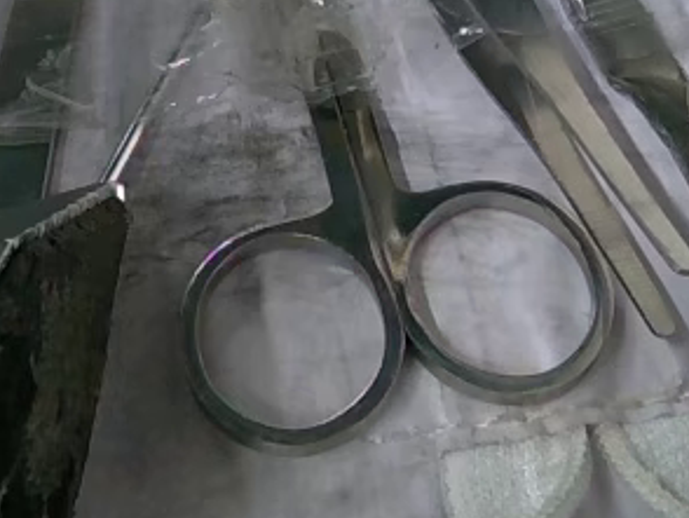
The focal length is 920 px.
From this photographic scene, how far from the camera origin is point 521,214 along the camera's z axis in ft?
0.339

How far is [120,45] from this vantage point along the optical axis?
12.3 centimetres

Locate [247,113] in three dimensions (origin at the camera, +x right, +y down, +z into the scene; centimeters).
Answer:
(-1.2, -1.8, 11.4)

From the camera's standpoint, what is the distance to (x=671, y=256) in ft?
0.324

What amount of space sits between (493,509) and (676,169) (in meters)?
0.046

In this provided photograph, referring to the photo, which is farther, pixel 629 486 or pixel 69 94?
pixel 69 94

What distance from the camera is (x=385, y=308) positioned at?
0.323ft

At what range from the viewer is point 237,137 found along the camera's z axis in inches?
4.40

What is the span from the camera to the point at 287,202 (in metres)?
0.107

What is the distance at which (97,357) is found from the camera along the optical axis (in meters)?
0.091

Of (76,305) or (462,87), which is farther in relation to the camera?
(462,87)

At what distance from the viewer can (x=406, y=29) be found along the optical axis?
121 millimetres

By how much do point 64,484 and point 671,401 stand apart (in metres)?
0.057

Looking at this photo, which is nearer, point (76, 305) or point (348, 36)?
point (76, 305)

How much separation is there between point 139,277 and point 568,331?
4.7cm

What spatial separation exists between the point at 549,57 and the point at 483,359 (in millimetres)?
43

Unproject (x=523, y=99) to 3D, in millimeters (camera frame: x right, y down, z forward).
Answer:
(22, -20, 112)

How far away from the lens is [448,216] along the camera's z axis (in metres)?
0.104

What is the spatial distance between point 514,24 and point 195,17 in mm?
44

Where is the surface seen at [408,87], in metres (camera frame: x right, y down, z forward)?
(0.008, -0.022, 0.116)

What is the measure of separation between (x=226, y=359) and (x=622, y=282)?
0.042 m
